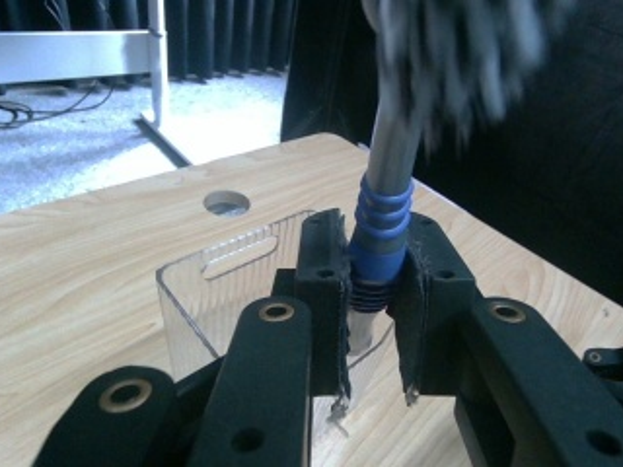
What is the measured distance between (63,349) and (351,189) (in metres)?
0.353

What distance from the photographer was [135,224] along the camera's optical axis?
413mm

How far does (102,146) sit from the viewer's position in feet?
5.360

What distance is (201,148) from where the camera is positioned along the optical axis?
1740 mm

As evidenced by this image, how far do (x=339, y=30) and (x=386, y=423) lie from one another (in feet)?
4.302

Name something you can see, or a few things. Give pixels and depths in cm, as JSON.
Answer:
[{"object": "brush", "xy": [378, 234], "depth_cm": 8.5}]

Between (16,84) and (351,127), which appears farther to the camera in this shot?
(16,84)

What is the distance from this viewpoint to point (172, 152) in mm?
1682

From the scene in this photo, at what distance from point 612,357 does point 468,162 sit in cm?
122.3

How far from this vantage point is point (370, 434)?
284mm

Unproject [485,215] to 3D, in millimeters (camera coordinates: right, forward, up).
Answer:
(568, 1355, 60)

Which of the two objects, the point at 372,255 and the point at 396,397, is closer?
the point at 372,255

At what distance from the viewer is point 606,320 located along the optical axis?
0.420m

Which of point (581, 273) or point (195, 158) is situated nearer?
point (581, 273)

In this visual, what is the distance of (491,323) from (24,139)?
6.193 feet

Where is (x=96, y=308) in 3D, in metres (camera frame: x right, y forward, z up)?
(-0.164, 0.328, -0.057)

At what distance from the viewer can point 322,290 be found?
0.079 metres

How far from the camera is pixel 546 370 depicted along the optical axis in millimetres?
57
